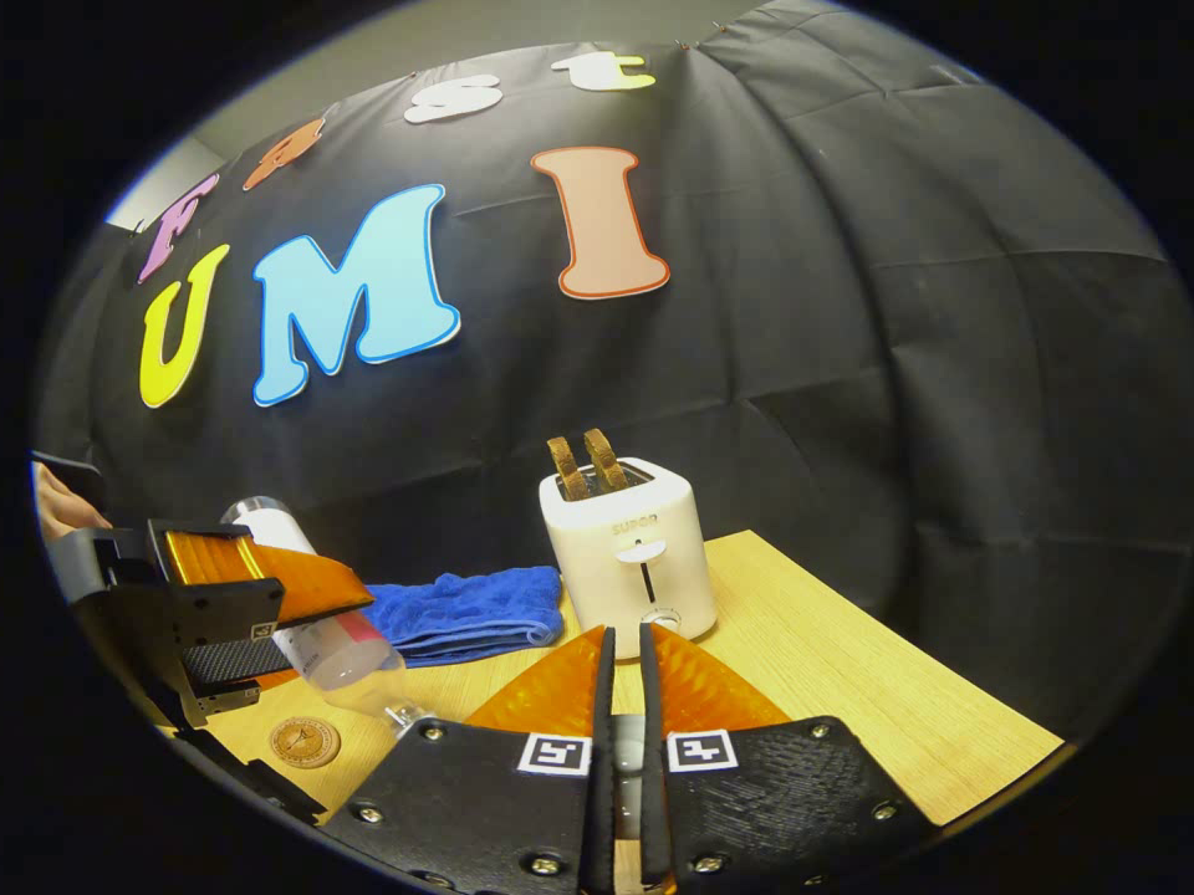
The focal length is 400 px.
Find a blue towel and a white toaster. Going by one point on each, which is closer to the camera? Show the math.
Blue towel: at (457, 619), depth ≈ 38.2 cm
White toaster: at (623, 532), depth ≈ 29.0 cm
Comparison: 29.0 < 38.2
Closer: white toaster
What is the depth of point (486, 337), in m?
0.47
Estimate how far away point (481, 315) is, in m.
0.46
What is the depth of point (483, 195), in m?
0.43
